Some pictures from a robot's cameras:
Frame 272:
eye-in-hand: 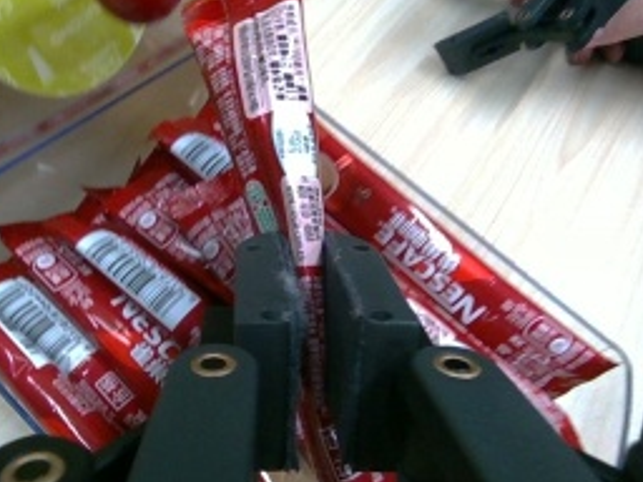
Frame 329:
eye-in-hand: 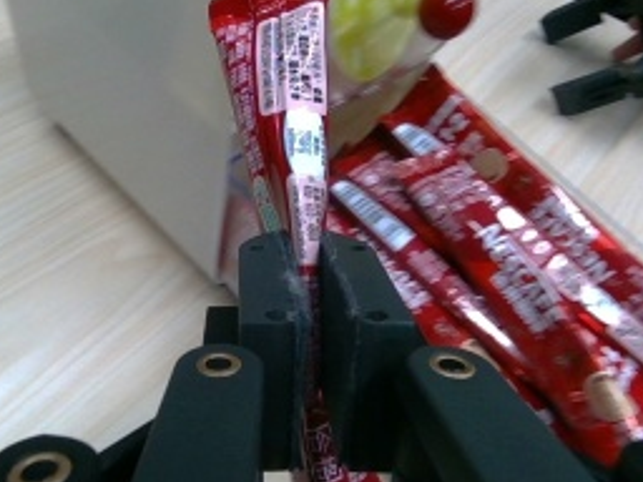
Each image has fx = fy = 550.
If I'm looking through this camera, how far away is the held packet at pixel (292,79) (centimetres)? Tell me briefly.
10.5 centimeters or so.
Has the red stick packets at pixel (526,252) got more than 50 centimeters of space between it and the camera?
no
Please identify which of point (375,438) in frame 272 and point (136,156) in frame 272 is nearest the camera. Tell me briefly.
Should be point (375,438) in frame 272.
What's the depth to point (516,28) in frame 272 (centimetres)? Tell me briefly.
Somewhere near 30.1 centimeters.
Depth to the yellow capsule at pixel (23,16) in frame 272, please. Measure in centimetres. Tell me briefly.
Roughly 10.1 centimeters.
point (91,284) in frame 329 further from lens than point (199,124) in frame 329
yes
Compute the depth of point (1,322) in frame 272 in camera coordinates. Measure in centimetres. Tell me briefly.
Its depth is about 12.8 centimeters.
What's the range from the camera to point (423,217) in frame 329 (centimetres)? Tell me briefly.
About 21.5 centimeters from the camera.
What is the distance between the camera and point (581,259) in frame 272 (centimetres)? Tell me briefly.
Roughly 26.4 centimeters.
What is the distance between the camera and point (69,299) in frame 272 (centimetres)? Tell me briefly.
13.6 centimeters.
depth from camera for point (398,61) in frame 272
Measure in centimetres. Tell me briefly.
Roughly 32.6 centimeters from the viewpoint.
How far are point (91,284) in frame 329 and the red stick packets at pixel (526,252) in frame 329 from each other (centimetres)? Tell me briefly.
Approximately 18.1 centimeters.
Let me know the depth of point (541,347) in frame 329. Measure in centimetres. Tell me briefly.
I'd estimate 19.5 centimeters.
